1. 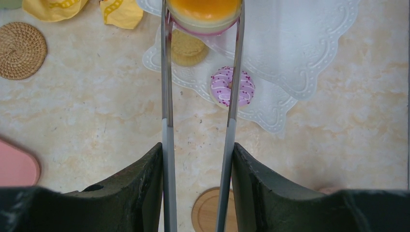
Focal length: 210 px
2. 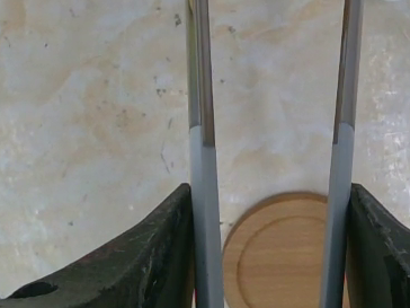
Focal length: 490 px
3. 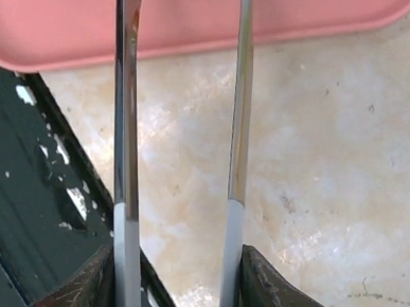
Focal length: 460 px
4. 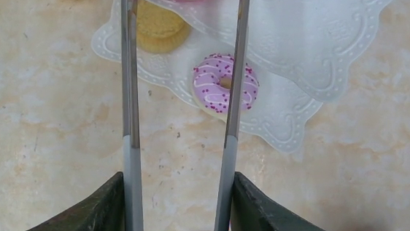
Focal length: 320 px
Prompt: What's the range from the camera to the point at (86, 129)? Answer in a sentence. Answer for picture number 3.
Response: The camera is 23.2 cm from the point at (86, 129).

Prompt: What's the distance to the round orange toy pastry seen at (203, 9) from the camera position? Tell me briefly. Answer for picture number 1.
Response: 15.2 cm from the camera.

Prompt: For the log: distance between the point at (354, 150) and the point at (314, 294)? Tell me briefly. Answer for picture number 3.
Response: Roughly 7.6 cm in a straight line.

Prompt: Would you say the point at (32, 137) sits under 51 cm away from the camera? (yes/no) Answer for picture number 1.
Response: Yes.

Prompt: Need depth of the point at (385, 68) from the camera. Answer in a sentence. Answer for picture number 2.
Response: It's about 25.1 cm away.

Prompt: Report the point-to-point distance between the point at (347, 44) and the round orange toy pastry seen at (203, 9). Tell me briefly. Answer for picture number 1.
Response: approx 31.7 cm

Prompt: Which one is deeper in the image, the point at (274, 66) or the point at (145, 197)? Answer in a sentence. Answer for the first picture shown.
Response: The point at (274, 66) sits farther back.

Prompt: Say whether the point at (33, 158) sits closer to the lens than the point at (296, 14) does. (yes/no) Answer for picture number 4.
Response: No.

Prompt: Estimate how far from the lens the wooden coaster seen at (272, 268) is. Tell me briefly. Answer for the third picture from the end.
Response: 27.9 cm, roughly.

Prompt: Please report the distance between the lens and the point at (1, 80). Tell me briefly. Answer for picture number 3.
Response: Maybe 23.0 cm.

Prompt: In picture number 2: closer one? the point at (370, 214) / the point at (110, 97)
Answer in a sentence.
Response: The point at (370, 214) is the nearer one.

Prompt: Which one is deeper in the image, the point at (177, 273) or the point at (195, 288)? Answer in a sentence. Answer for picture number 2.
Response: The point at (195, 288) is deeper.

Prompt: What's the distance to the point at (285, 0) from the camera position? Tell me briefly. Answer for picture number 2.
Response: Somewhere near 25.3 cm.

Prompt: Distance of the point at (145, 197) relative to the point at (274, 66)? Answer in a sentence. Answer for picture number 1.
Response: It comes to 17.1 cm.

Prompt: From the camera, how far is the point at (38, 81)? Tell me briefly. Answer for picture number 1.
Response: Depth: 35.3 cm.

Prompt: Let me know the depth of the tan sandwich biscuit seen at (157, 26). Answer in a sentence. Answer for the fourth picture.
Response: That's 32.0 cm.

